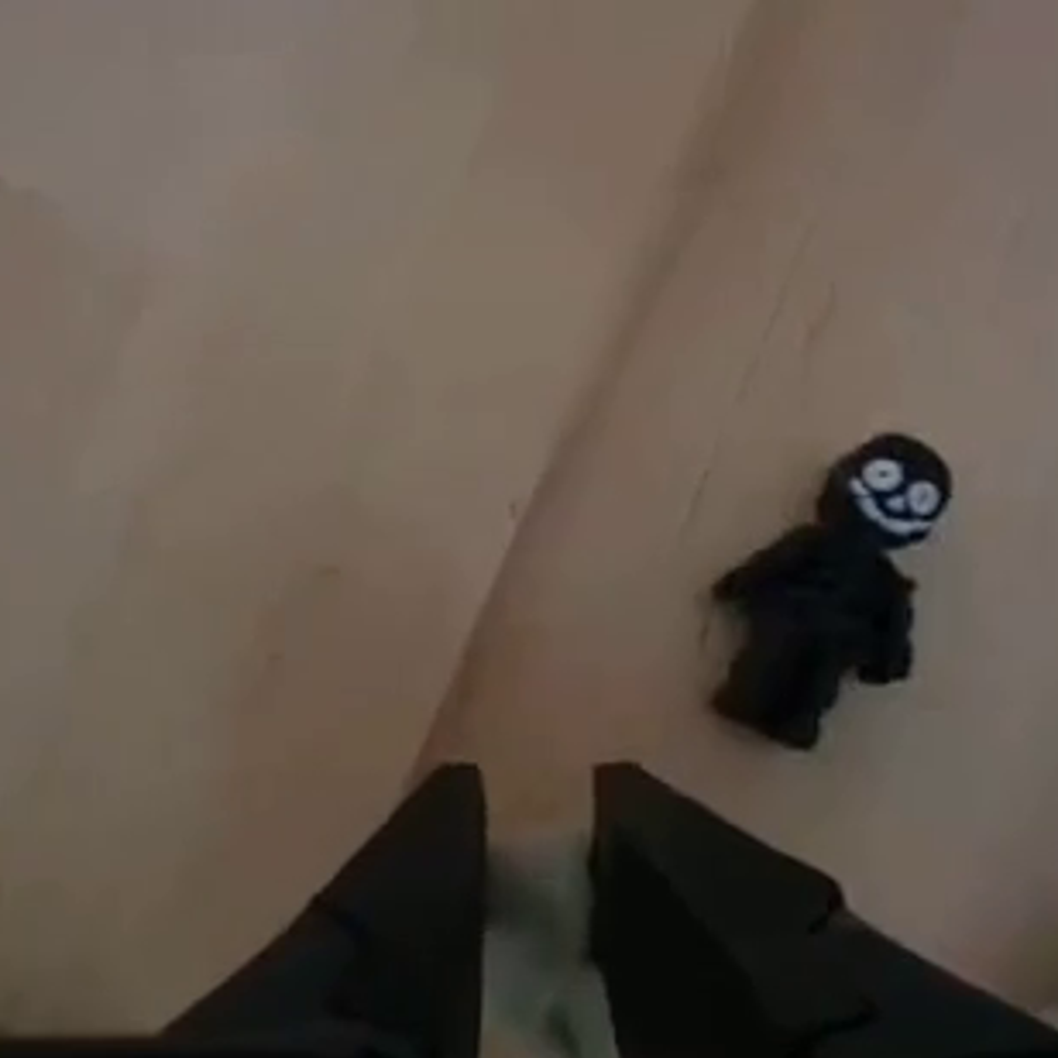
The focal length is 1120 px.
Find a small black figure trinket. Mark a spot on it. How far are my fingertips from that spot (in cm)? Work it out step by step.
Where the fingertips would meet: pixel (561, 822), depth: about 11.0 cm
Small black figure trinket: pixel (819, 595), depth: about 11.8 cm
Ahead = object depth - fingertip depth = 11.8 - 11.0 = 0.8 cm
Right of the fingertips: about 2.8 cm
Down from the fingertips: about -2.2 cm
Straight-line distance = sqrt(ahead^2 + right^2 + down^2) = sqrt(0.8^2 + 2.8^2 + (-2.2)^2) = 3.6 cm
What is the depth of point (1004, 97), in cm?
13.3
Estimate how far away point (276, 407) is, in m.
0.124
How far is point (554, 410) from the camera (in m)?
0.126
